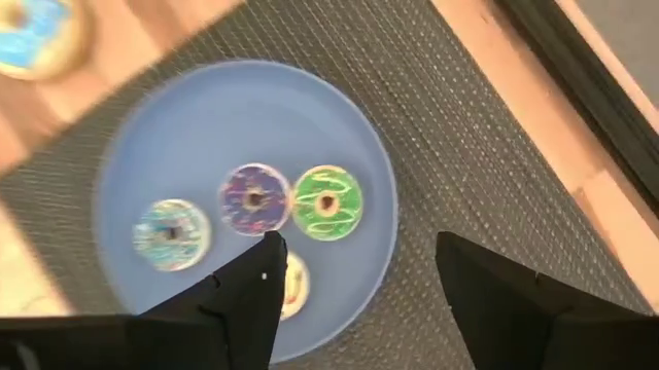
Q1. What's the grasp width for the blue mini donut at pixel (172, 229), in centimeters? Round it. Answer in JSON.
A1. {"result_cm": 5}

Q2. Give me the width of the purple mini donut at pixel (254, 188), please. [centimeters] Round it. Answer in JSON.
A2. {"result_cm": 4}

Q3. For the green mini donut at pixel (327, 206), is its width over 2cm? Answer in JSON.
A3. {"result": true}

